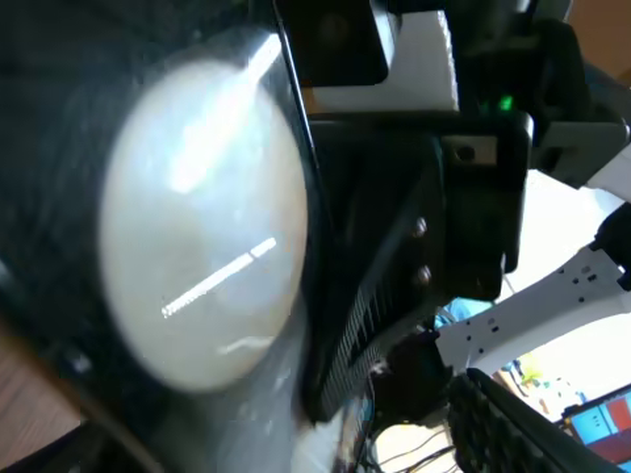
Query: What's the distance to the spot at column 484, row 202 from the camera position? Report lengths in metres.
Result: 0.155 metres
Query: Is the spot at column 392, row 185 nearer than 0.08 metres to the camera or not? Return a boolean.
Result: False
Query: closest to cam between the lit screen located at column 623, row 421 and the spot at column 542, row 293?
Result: The spot at column 542, row 293
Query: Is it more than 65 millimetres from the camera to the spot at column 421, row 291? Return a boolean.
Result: True
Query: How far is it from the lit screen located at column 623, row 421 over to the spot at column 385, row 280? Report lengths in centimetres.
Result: 187.4 centimetres
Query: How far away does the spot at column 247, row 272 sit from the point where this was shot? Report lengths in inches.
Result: 3.3 inches
